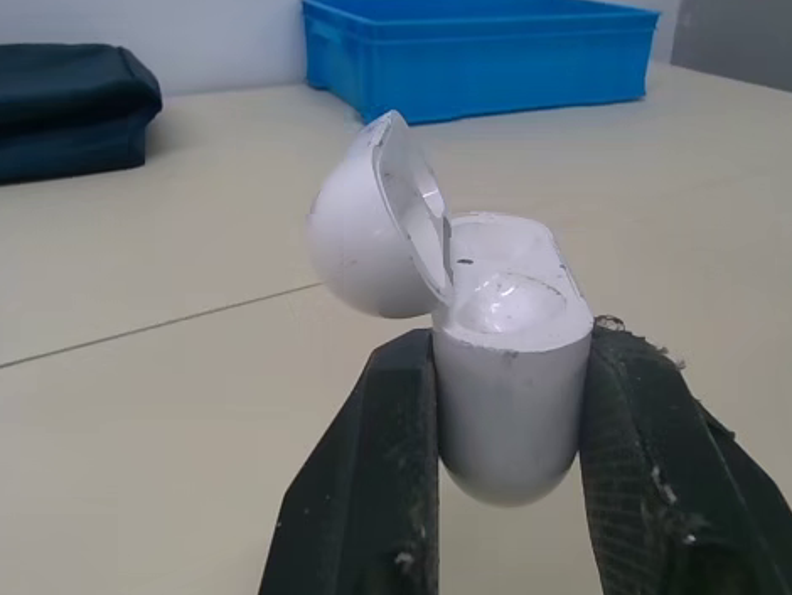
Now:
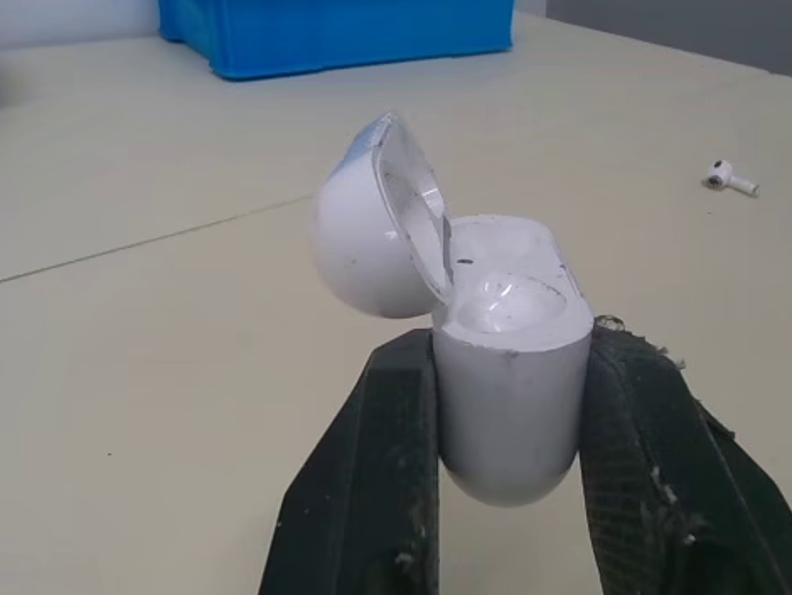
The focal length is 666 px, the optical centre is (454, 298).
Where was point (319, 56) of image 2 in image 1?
[458, 105]
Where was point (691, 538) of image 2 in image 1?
on the gripper
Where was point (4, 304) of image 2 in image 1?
[185, 336]
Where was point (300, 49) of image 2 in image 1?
[441, 98]
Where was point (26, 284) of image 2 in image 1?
[203, 318]
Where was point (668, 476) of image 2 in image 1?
on the gripper
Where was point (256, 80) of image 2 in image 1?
hidden
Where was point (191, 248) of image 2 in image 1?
hidden
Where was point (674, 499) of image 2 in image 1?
on the gripper
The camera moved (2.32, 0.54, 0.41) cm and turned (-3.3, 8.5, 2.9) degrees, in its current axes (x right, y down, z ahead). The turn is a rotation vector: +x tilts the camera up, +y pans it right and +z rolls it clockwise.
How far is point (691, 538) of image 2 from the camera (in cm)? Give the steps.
In image 1: it moves with the camera, so can't triangulate
Depth ≈ 6.0 cm
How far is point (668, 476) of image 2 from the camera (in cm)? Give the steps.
In image 1: it moves with the camera, so can't triangulate
Depth ≈ 6.3 cm
